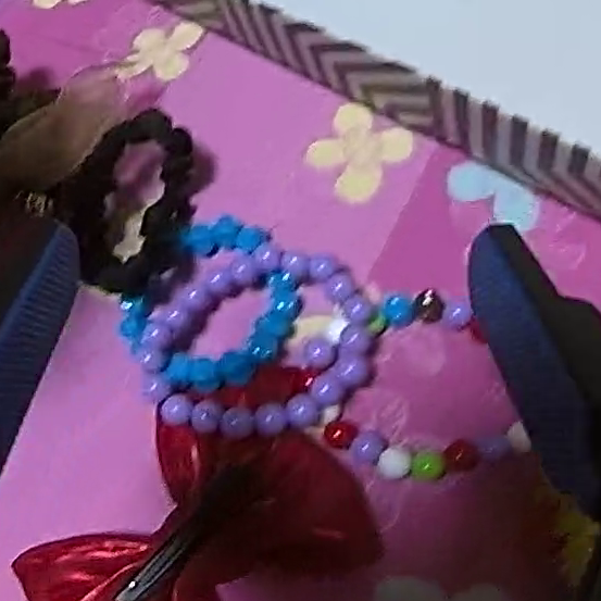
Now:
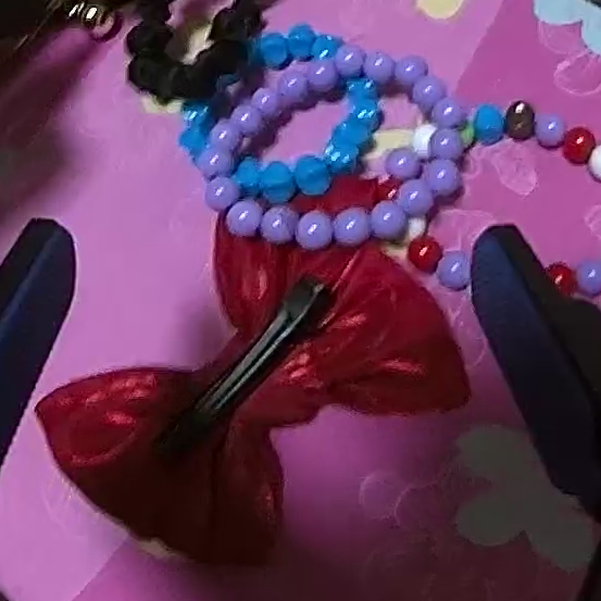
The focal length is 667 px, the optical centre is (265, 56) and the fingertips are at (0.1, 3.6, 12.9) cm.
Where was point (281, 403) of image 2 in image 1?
[222, 562]
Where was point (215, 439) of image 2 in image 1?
[168, 589]
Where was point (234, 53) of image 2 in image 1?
[161, 256]
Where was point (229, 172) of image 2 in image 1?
[162, 368]
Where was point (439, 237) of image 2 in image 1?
[354, 417]
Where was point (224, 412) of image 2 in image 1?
[174, 568]
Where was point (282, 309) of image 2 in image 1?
[215, 485]
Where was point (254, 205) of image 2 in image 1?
[185, 400]
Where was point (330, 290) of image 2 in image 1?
[256, 470]
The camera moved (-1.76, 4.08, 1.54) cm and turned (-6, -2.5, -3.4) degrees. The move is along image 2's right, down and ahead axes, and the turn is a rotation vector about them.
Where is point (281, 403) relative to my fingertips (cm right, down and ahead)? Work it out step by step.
In image 1: (222, 562)
Lens distortion: too large to triangulate
Depth ≈ 14.1 cm
Right of the camera ≈ 0.4 cm
Down from the camera ≈ 8.1 cm
From the fingertips = (right, down, depth) - fingertips = (0.4, 8.1, 14.1) - (0.1, 3.6, 12.9) = (0.3, 4.5, 1.2) cm
Between the fingers? no
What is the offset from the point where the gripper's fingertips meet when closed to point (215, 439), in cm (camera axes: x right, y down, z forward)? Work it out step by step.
In image 1: (168, 589)
Lens distortion: too large to triangulate
Depth ≈ 13.3 cm
Right of the camera ≈ -1.1 cm
Down from the camera ≈ 8.7 cm
From the fingertips = (right, down, depth) - fingertips = (-1.1, 8.7, 13.3) - (0.1, 3.6, 12.9) = (-1.2, 5.1, 0.4) cm
Between the fingers? no
